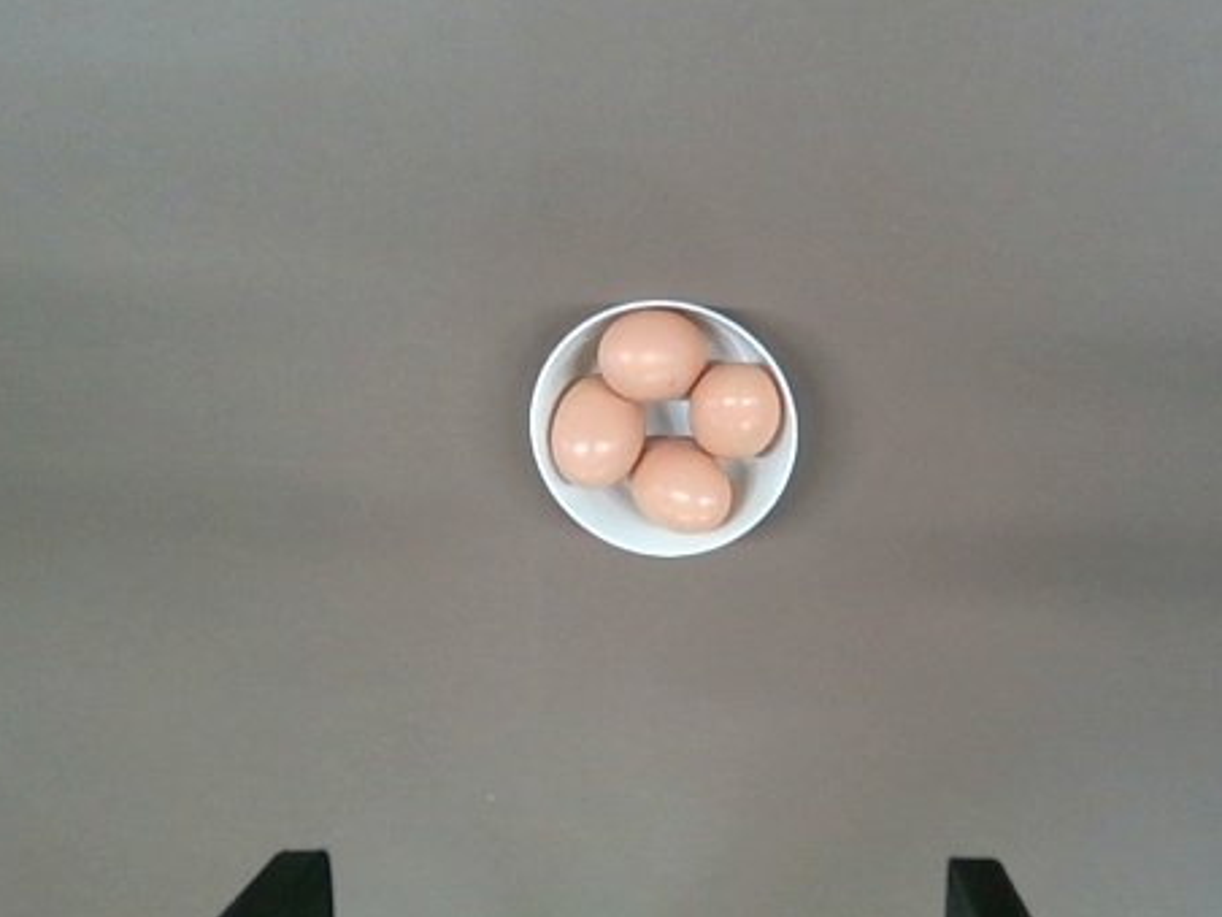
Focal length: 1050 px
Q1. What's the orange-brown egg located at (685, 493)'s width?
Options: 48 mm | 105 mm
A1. 48 mm

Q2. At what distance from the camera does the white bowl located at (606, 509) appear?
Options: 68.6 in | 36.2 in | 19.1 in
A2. 19.1 in

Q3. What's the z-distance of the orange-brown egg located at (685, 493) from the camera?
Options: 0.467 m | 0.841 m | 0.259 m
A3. 0.467 m

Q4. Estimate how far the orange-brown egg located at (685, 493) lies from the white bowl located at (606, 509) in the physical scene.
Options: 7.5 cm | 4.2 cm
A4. 4.2 cm

